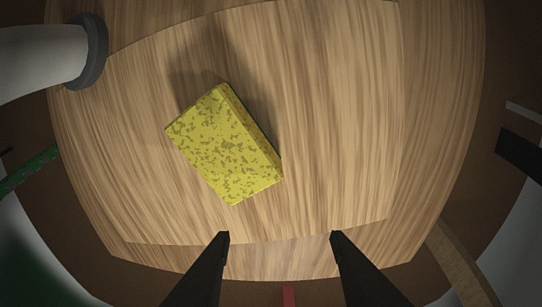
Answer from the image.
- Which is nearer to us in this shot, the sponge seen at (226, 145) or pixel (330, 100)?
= sponge seen at (226, 145)
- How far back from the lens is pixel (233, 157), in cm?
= 15.3
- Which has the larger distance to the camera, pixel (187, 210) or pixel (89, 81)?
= pixel (187, 210)
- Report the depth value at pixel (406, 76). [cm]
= 16.1
